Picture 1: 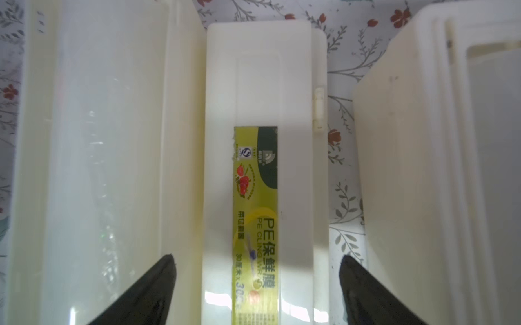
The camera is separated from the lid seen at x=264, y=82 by 0.13m.
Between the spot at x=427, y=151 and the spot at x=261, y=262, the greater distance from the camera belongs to the spot at x=261, y=262.
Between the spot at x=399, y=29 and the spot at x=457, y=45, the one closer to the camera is the spot at x=457, y=45.
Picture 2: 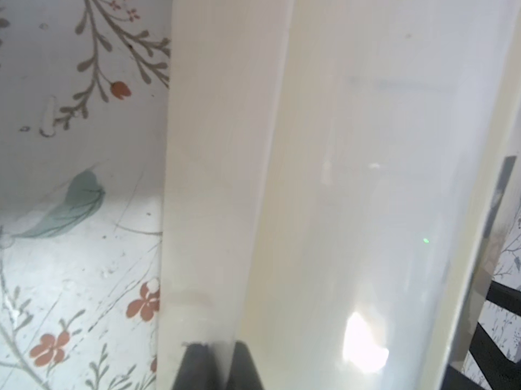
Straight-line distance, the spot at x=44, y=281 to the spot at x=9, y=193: 0.03m.
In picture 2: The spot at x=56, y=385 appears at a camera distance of 0.13m.
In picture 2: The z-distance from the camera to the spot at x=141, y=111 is 0.12m.
